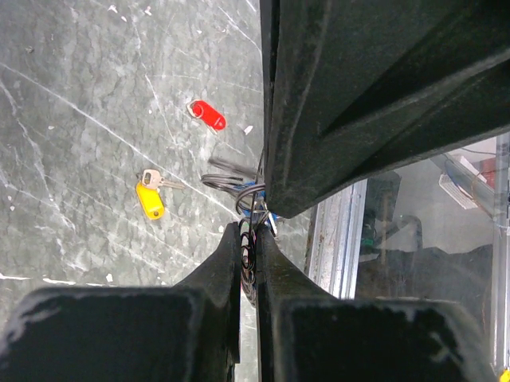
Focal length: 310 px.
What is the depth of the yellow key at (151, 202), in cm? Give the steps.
Actual span ≈ 4.1 cm
Edges: (145, 187), (158, 218)
Apparent span = √((158 − 145)² + (218 − 187)²) = 34 px
Depth = focal length × actual span / apparent span = 310 × 4.1 / 34 = 37.4 cm
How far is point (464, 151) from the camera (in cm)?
80.7
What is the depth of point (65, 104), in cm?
34.7
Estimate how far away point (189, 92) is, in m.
0.407
